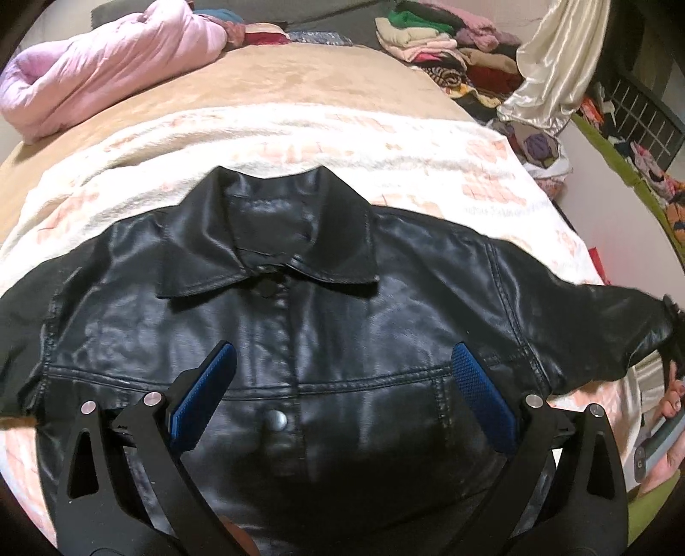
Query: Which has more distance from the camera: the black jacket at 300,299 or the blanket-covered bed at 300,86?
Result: The blanket-covered bed.
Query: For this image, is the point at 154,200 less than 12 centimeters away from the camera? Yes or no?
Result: No.
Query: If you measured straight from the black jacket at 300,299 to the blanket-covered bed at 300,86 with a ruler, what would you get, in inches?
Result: 23.1 inches.
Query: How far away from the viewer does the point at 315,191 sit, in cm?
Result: 26.1 centimeters.
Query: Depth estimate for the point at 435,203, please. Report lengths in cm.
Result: 31.8 centimeters.
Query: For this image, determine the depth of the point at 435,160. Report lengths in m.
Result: 0.371 meters.
